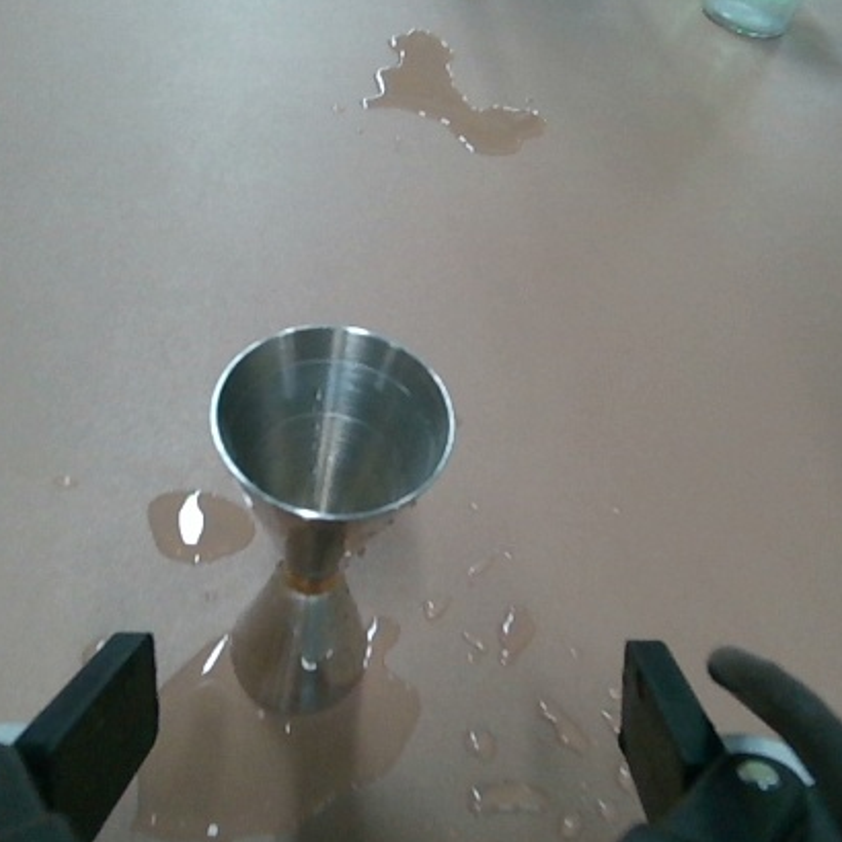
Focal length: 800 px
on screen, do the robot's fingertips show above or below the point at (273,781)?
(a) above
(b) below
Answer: (a)
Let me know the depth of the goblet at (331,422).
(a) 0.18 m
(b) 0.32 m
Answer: (a)
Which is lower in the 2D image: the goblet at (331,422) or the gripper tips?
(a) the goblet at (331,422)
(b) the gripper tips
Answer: (b)
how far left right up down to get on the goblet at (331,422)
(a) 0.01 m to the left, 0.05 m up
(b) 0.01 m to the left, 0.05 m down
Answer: (a)
